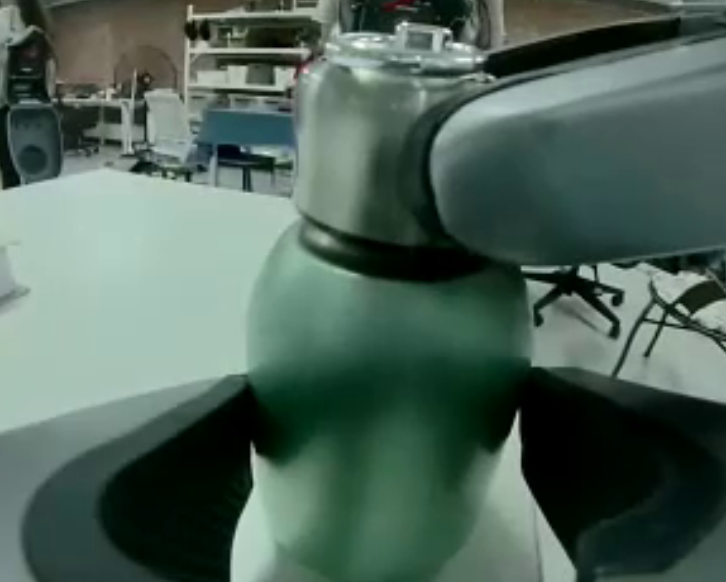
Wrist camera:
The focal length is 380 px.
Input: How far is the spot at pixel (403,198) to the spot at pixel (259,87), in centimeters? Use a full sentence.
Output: Measured in 3D, the distance from the spot at pixel (403,198) to the spot at pixel (259,87) is 454.7cm.
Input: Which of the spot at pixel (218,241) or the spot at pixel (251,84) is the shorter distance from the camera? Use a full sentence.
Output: Checking the spot at pixel (218,241) against the spot at pixel (251,84), the one with less depth is the spot at pixel (218,241).
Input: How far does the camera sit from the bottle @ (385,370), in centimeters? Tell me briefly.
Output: In camera coordinates, the bottle @ (385,370) has a depth of 8.6cm.
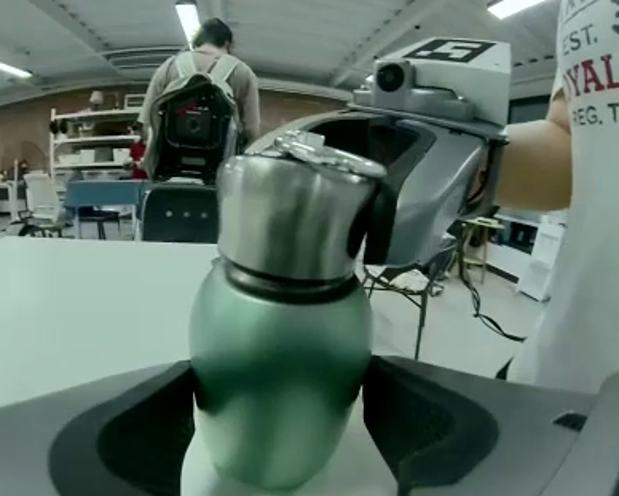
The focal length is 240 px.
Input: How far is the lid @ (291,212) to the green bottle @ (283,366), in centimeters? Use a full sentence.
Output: Measured in 3D, the distance from the lid @ (291,212) to the green bottle @ (283,366) is 3.9cm.
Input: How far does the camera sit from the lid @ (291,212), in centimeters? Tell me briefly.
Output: In camera coordinates, the lid @ (291,212) has a depth of 5.3cm.
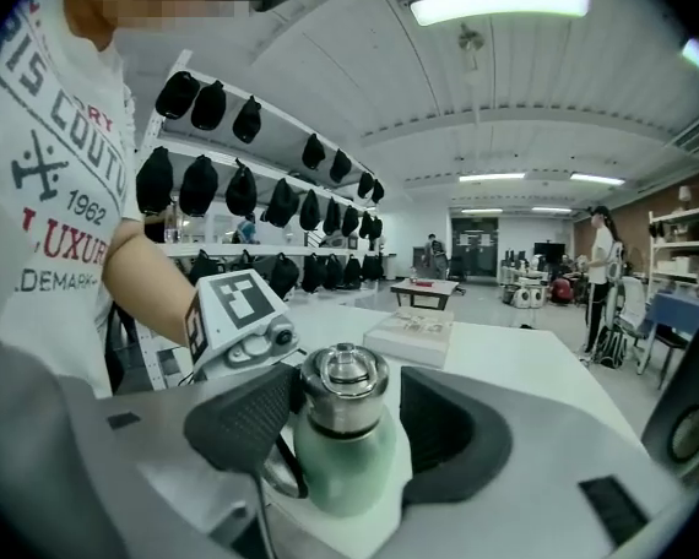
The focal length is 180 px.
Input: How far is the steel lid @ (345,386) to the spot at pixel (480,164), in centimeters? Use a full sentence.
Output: Measured in 3D, the distance from the steel lid @ (345,386) to the spot at pixel (480,164) is 440.9cm.
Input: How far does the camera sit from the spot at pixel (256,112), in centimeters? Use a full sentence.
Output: In camera coordinates, the spot at pixel (256,112) has a depth of 66.5cm.
